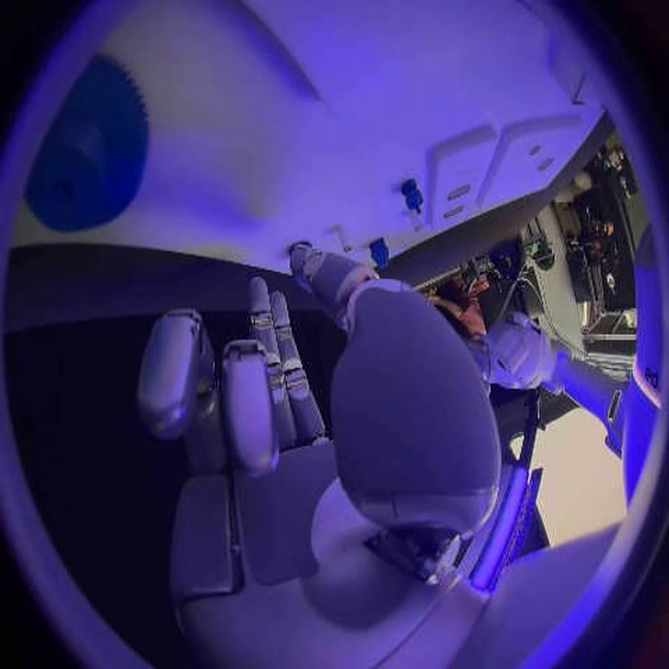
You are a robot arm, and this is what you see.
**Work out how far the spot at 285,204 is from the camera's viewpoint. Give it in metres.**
0.110 metres

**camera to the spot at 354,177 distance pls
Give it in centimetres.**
10.7 centimetres

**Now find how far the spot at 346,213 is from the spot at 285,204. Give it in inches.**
2.2 inches

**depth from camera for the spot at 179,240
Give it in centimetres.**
9.3 centimetres

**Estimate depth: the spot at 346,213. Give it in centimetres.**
14.3 centimetres

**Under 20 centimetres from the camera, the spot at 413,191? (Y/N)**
Y

